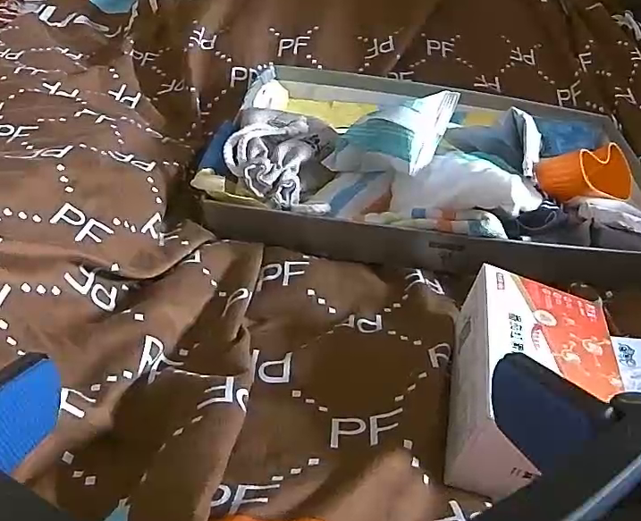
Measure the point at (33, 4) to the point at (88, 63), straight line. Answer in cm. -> 24.1 cm
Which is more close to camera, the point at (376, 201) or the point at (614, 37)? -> the point at (376, 201)
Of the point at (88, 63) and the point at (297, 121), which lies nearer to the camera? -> the point at (297, 121)
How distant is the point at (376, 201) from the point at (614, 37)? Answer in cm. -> 45.2 cm
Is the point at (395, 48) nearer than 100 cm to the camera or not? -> yes
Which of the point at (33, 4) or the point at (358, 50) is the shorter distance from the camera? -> the point at (358, 50)
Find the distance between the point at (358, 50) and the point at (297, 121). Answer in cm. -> 18.6 cm
